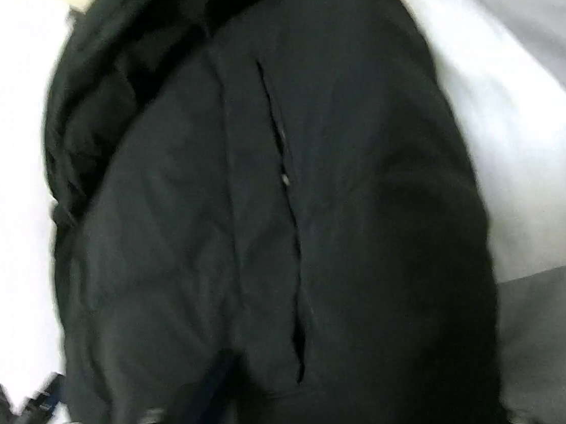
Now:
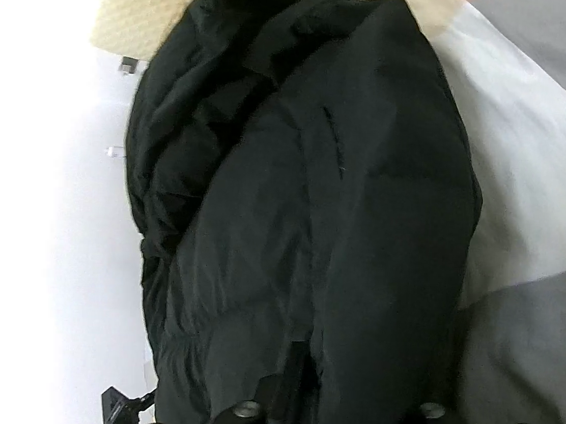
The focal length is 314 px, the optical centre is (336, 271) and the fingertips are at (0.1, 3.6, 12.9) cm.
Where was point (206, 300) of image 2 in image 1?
[106, 276]
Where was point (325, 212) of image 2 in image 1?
[256, 185]
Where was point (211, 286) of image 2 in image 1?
[111, 261]
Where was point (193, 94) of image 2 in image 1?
[117, 40]
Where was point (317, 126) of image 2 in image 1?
[244, 81]
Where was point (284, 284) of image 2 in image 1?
[191, 261]
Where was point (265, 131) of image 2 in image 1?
[186, 85]
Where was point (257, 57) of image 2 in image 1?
[192, 2]
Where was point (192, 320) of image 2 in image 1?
[94, 298]
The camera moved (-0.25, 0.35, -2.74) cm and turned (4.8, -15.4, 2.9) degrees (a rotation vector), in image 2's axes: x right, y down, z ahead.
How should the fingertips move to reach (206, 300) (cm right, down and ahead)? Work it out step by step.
Match in image 1: (106, 276)
Lens distortion: too large to triangulate
Depth by eye ≈ 25.7 cm
Right of the camera ≈ -11.3 cm
Down from the camera ≈ 2.6 cm
From the fingertips = (right, down, depth) - fingertips = (-11.3, 2.6, 25.7) - (0.1, 3.6, 12.9) = (-11.4, -1.0, 12.8) cm
Between the fingers? no
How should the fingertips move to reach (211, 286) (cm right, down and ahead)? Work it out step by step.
Match in image 1: (111, 261)
Lens distortion: too large to triangulate
Depth by eye ≈ 24.9 cm
Right of the camera ≈ -10.5 cm
Down from the camera ≈ 1.3 cm
From the fingertips = (right, down, depth) - fingertips = (-10.5, 1.3, 24.9) - (0.1, 3.6, 12.9) = (-10.6, -2.3, 12.0) cm
Between the fingers? no
